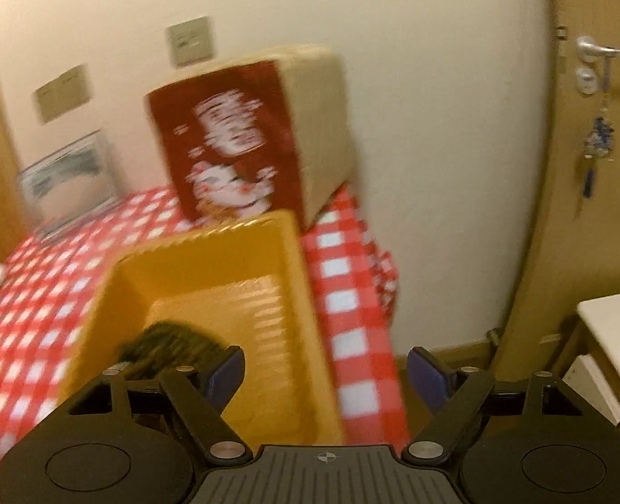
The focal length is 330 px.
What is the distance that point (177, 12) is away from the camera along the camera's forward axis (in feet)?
1.57

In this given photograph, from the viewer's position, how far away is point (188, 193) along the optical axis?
0.46 m

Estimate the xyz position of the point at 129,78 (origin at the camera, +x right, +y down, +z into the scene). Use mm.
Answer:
(-364, -350, 541)

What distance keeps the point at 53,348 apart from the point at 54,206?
0.37 m

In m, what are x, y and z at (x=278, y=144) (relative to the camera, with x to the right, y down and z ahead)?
(-0.035, -0.118, 0.357)

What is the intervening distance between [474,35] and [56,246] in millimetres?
924

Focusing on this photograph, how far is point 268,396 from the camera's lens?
243 millimetres

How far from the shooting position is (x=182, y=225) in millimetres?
501

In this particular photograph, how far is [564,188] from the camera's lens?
52.3cm

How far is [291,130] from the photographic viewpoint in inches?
13.39

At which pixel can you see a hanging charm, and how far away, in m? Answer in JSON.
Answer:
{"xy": [598, 139], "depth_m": 0.399}

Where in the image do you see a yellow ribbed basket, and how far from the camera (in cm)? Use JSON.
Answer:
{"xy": [291, 266], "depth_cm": 27.0}

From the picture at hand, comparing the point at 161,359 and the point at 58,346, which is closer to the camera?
the point at 161,359

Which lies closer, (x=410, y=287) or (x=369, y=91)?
(x=369, y=91)

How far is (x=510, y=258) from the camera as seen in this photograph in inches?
31.12

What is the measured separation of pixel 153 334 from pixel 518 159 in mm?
769

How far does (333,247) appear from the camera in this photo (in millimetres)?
390

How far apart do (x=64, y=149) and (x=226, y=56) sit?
37.1 cm
